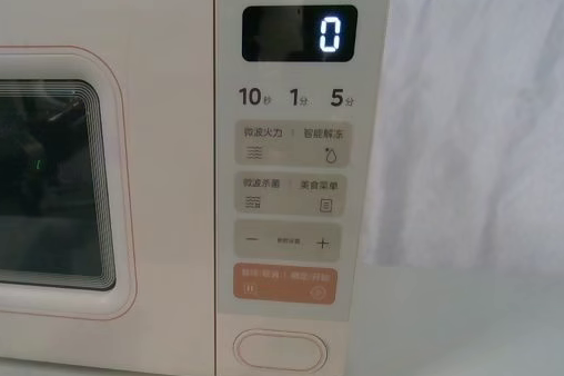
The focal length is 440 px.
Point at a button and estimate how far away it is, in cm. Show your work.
Position in the image: (264, 349)
Endpoints: (234, 347), (326, 354)
Size in pixels = √((326 − 234)² + (354 − 347)²) = 92 px
Real size ≈ 5.6 cm
Depth = focal length × real size ÷ size in pixels = 440 × 5.6 ÷ 92 = 26.8 cm
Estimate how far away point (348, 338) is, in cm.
26.0
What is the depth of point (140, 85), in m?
0.22
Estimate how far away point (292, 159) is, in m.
0.22
